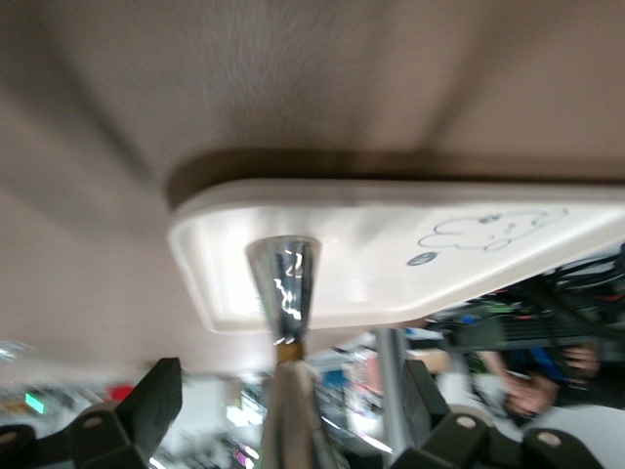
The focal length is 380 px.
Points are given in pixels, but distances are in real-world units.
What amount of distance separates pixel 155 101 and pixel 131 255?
12.1cm

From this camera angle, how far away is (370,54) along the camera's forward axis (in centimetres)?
8.5

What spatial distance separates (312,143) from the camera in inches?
4.53

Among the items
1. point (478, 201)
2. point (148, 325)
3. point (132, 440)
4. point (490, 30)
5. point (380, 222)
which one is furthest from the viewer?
point (148, 325)

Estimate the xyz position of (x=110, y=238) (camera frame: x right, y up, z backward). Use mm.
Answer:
(-93, 0, -170)

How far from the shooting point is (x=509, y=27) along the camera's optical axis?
0.081 metres

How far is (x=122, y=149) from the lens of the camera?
109 millimetres

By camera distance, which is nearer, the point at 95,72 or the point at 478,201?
the point at 95,72

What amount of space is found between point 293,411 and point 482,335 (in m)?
0.417

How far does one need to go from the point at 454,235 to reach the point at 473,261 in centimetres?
6.8

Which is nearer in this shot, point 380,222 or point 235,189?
point 235,189

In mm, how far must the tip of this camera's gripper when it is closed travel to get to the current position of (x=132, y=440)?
71

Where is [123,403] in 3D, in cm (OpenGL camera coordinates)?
(-6.0, -5.1, -11.7)

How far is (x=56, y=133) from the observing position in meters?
0.100

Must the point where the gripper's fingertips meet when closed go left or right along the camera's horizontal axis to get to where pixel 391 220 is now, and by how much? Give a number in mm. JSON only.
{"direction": "right", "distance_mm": 45}

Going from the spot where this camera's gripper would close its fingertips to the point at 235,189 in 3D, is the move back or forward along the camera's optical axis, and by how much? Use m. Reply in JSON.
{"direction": "back", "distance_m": 0.039}

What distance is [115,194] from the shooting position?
0.134 meters

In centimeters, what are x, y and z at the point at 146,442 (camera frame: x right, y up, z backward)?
(-5.4, -6.5, -12.0)

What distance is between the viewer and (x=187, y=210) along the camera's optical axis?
13.3cm

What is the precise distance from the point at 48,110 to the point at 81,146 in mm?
15

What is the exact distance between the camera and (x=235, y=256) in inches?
7.88

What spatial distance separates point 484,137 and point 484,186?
29mm

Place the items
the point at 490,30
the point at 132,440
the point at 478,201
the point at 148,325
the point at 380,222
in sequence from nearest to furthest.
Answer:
the point at 490,30 → the point at 132,440 → the point at 478,201 → the point at 380,222 → the point at 148,325

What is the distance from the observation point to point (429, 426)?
11.6 cm

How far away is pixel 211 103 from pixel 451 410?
112 mm

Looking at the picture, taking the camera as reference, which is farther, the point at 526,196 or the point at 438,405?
the point at 526,196

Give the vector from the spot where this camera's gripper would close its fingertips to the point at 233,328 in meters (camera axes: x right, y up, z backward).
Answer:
(-0.074, -0.030, -0.224)
